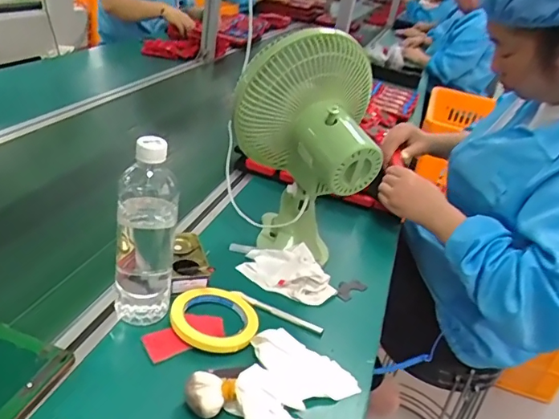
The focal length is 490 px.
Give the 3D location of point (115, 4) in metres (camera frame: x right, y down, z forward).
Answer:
(-0.624, -0.779, 1.857)

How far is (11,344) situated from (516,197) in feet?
2.447

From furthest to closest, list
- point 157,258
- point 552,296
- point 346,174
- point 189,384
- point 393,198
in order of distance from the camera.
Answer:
point 393,198 → point 552,296 → point 346,174 → point 157,258 → point 189,384

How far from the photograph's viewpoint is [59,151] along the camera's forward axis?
148.8cm

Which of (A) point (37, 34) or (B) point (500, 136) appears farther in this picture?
(A) point (37, 34)

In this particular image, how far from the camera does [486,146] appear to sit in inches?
35.03

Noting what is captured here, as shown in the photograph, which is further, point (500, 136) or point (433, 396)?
point (433, 396)

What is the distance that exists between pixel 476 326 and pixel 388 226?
9.45 inches

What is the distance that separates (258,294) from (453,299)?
43.8 cm

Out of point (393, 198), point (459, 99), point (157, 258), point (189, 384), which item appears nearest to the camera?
point (189, 384)

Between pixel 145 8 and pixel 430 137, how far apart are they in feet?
4.177

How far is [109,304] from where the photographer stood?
0.586 metres

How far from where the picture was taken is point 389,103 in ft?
4.918

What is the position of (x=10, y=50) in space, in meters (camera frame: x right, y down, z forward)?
(-0.759, -0.447, 1.378)

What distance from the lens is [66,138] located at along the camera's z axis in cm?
148.6

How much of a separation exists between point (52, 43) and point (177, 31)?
17.43 inches

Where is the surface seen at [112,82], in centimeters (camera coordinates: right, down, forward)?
(-73.6, -56.0, 214.8)

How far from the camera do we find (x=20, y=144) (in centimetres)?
144.9

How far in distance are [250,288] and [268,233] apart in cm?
11.7

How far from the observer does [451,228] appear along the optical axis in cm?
83.9

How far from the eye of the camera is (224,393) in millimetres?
484

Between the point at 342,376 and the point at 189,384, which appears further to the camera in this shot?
the point at 342,376

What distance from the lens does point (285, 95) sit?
0.635 metres
